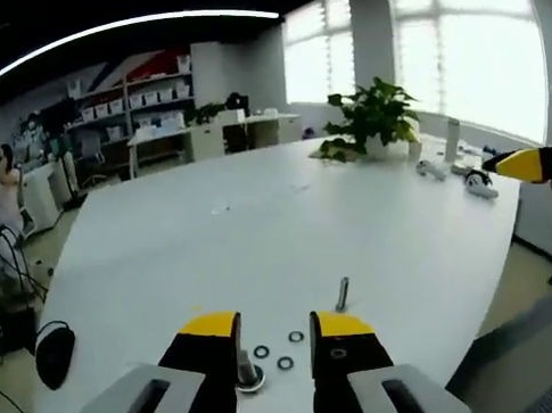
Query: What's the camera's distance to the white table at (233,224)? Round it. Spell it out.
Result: fifty-five centimetres
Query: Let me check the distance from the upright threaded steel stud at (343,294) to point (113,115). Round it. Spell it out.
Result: five hundred fifty-one centimetres
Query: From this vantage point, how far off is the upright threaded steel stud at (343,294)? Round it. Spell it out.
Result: twenty-nine centimetres
